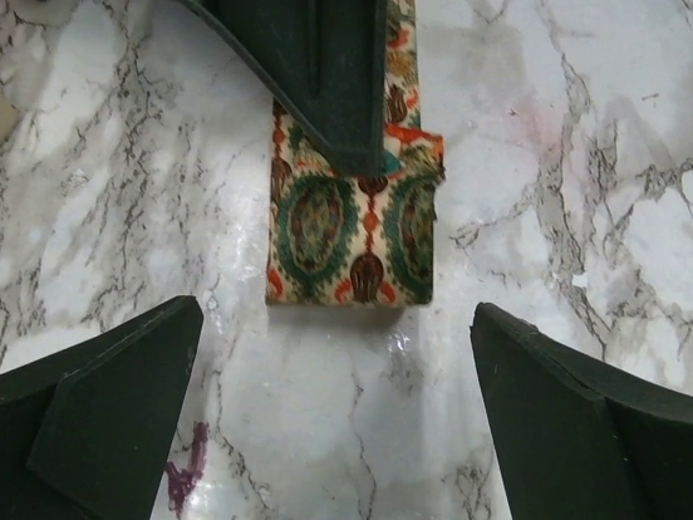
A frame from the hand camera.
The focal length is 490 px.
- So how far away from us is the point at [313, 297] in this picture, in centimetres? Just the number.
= 15.0
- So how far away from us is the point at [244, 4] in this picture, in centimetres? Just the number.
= 16.1
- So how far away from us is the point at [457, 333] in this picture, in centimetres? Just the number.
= 18.6
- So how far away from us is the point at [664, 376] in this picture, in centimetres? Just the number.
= 19.3
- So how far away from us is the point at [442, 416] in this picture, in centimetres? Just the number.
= 17.6
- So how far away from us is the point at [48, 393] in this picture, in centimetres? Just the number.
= 8.0
